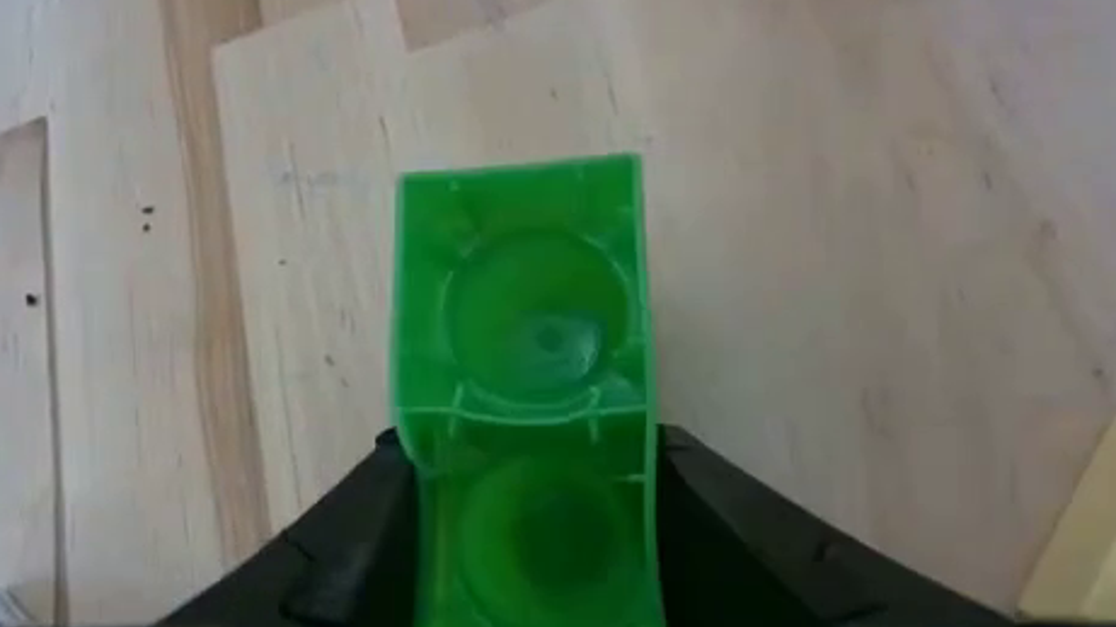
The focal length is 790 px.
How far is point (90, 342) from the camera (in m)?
0.16
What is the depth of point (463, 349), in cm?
10.1
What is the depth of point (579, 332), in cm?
10.1
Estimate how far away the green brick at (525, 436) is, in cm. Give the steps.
Actual span ≈ 3.1 cm
Edge pixels: (403, 445), (657, 428)
Apparent span = sqrt((657 - 403)^2 + (445 - 428)^2) = 255 px
Distance = focal length * actual span / apparent span = 790 * 3.1 / 255 = 9.6 cm
